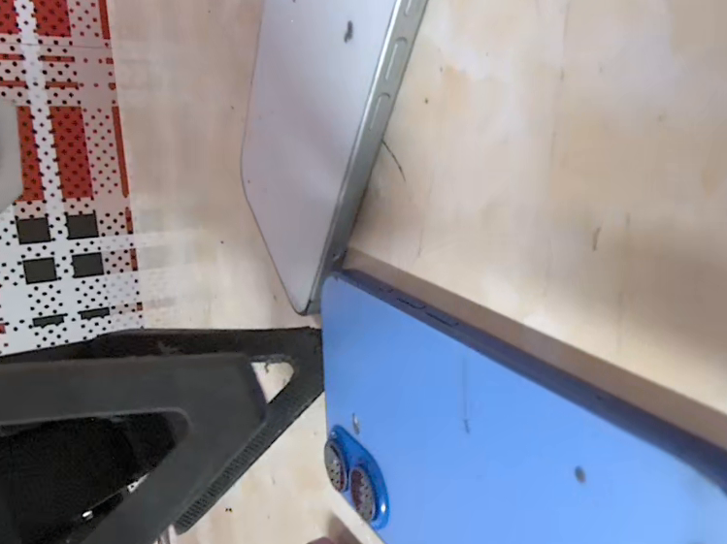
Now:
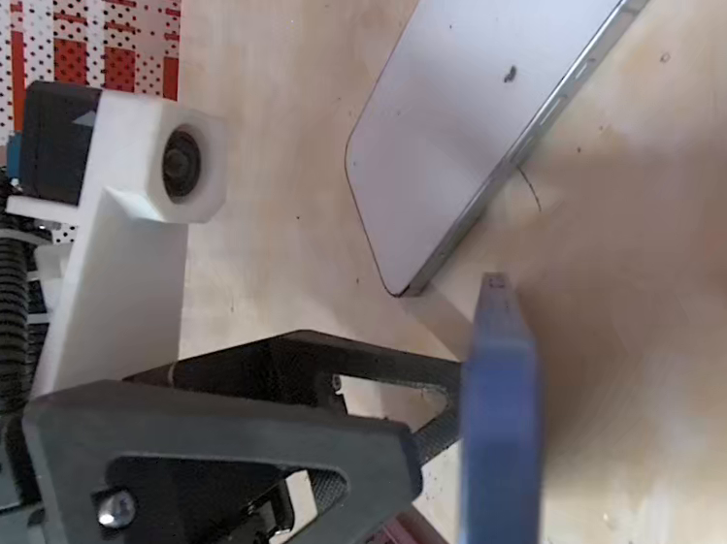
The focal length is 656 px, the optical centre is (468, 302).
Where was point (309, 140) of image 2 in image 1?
[218, 158]
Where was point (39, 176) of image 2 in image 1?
moved
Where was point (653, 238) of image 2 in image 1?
[506, 184]
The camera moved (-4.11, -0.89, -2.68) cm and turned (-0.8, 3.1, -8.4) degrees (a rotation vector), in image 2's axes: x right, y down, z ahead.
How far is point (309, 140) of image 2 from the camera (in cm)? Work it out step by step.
Same point in image 1: (218, 158)
Lens distortion: small, but non-square pixels can throw off triangulation
Depth by eye ≈ 31.3 cm
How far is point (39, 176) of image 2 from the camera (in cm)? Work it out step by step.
Same point in image 1: it moved, so can't triangulate
Depth by eye ≈ 17.2 cm
